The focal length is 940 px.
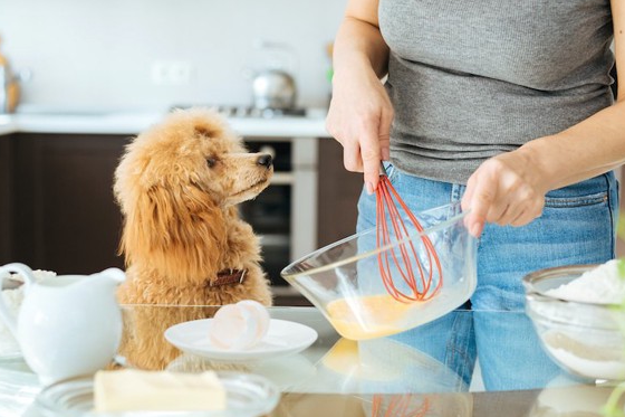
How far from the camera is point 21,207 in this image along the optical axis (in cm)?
333

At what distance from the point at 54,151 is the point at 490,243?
2.30m

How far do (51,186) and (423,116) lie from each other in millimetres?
2234

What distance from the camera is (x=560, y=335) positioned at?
85cm

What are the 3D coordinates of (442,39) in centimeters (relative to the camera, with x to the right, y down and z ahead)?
(18, -23, 128)

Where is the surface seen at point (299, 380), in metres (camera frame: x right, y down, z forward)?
(-0.01, 0.16, 0.88)

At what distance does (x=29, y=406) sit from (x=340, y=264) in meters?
0.31

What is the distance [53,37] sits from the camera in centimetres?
376

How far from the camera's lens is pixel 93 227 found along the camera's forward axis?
3.33 m

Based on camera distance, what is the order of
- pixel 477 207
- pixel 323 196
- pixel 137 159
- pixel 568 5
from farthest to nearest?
1. pixel 323 196
2. pixel 137 159
3. pixel 568 5
4. pixel 477 207

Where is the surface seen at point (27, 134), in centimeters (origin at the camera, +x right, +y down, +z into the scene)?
(-99, -26, 328)

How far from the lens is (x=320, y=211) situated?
326 centimetres

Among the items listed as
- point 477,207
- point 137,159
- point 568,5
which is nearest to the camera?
point 477,207

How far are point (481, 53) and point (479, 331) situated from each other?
1.31 ft

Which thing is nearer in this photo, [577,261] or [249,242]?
[577,261]

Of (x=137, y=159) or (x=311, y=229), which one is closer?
(x=137, y=159)

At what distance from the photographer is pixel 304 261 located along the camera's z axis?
1.00m

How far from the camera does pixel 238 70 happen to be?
379 cm

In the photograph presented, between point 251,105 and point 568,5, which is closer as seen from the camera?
point 568,5

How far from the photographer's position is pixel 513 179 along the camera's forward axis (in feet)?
3.16

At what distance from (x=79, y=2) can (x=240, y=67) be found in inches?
27.0

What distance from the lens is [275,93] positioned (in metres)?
3.55

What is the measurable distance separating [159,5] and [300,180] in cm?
105
